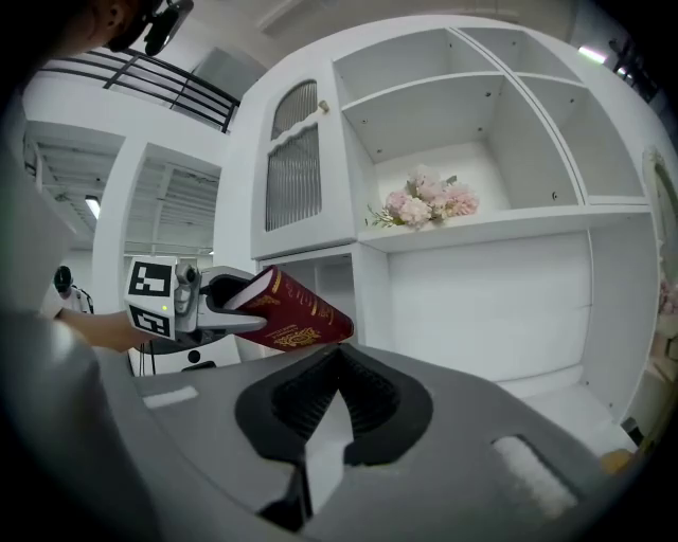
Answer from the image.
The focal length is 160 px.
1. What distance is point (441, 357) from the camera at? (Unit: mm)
Looks like 390 mm.
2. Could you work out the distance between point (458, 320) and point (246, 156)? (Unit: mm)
Around 1490 mm.
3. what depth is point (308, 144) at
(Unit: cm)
31.4 cm.
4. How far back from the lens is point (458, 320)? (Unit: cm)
About 37.3 cm.
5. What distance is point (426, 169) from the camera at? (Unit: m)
It's 0.216 m away.
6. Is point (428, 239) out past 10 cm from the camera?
Yes.
